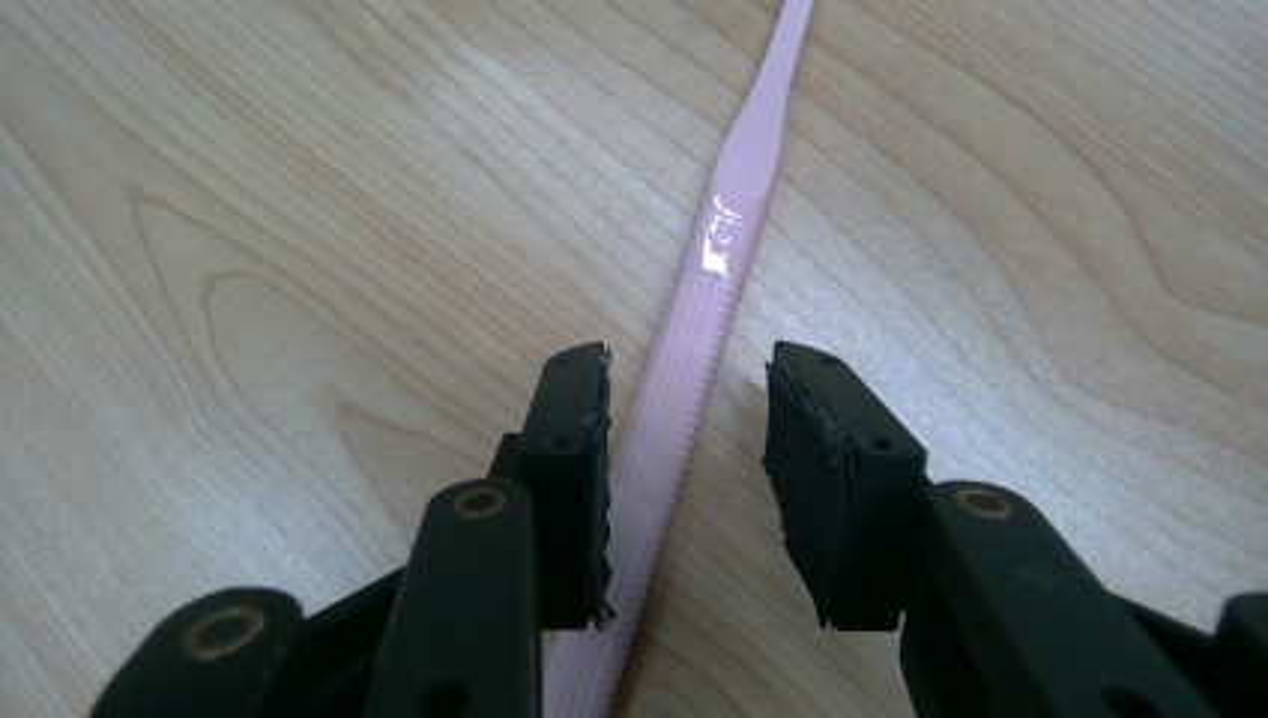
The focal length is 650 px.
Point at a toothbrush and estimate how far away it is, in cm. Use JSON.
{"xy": [587, 659], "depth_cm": 11.3}
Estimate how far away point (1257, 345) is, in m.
0.117
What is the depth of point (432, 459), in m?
0.128
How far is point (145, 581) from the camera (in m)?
0.129
